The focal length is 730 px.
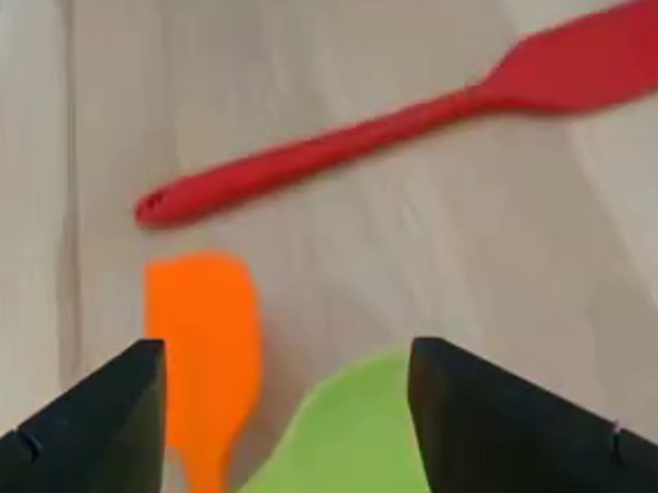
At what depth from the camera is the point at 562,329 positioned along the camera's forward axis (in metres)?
0.23

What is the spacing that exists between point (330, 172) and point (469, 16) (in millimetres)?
85

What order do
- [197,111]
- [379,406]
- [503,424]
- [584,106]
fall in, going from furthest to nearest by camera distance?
[197,111], [584,106], [379,406], [503,424]

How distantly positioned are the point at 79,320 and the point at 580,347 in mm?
172

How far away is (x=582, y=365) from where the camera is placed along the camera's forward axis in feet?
0.73

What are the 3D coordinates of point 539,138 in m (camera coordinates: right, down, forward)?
(0.070, -0.037, 0.262)

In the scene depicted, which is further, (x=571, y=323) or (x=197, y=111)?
(x=197, y=111)

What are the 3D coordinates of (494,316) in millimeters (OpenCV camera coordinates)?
(49, 21, 234)

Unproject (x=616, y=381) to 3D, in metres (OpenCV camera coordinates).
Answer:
(0.078, 0.038, 0.218)

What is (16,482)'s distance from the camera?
0.06 metres

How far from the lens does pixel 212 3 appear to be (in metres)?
0.34

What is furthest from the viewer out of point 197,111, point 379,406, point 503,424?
point 197,111

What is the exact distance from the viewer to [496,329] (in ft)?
0.76

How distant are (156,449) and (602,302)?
171 mm

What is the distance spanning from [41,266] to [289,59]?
0.441 feet

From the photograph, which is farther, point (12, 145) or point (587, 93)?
point (12, 145)

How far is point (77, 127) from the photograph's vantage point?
0.32m

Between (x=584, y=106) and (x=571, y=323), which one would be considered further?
(x=584, y=106)

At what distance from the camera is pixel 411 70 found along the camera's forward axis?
0.29 meters

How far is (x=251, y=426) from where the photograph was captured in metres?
0.23

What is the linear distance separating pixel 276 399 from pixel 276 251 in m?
0.06

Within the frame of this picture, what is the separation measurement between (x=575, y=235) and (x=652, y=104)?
0.06m

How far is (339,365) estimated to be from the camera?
0.24 metres
